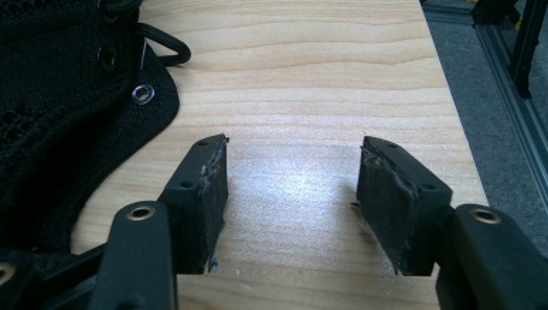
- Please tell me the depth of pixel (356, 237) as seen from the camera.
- About 10.7 cm.
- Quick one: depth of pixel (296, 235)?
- That's 10.7 cm.
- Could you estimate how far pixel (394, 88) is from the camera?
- Somewhere near 13.7 cm.
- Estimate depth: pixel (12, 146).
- 7.9 cm, roughly.
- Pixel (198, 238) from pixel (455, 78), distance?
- Just about 91.6 cm.
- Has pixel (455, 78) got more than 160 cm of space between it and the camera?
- Nope
